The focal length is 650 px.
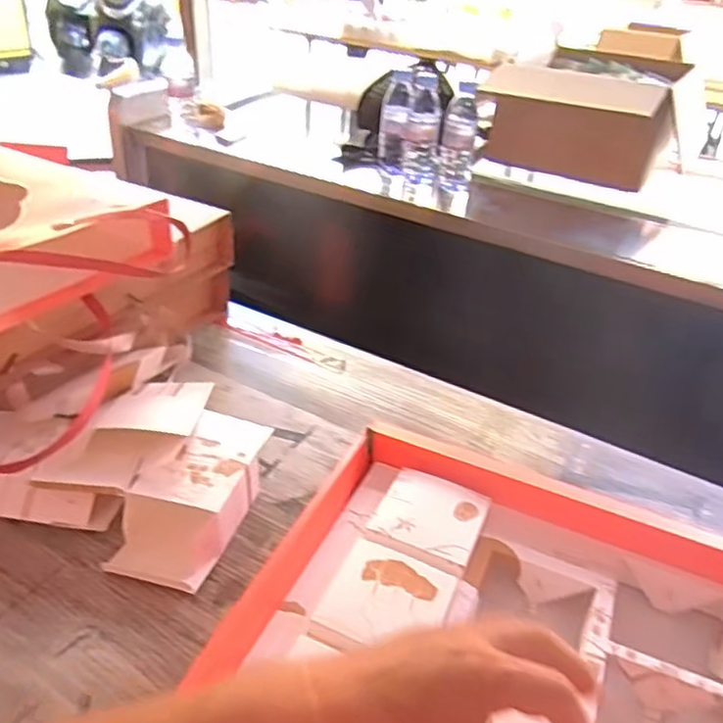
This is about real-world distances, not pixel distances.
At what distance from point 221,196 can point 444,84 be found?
3.590ft

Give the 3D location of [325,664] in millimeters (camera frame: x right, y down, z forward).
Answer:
(-17, 148, 319)

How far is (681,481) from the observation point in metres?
0.708

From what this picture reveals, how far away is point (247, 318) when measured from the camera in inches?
36.85

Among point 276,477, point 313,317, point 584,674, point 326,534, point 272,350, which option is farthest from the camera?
point 313,317

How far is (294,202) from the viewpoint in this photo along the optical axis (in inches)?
82.94

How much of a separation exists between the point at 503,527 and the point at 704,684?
182 mm

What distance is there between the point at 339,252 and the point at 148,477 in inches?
65.84

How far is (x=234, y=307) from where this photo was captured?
0.952 m

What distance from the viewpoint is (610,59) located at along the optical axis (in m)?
1.475

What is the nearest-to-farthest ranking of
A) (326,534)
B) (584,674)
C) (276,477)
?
1. (584,674)
2. (326,534)
3. (276,477)

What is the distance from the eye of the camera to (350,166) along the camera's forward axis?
1303mm

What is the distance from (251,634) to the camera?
0.463 m

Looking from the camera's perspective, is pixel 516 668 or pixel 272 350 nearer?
pixel 516 668

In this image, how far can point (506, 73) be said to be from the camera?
1202mm

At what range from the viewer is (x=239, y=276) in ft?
7.358

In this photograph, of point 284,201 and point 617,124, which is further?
point 284,201

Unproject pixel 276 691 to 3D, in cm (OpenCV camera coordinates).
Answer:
(-3.9, 15.1, 29.9)

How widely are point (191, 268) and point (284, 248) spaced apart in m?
1.330

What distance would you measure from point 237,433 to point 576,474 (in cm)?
35.8

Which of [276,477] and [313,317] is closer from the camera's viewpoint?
[276,477]

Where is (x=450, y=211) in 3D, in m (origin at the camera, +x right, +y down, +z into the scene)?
(0.160, -0.271, 1.179)

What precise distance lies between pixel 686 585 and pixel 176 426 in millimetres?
472
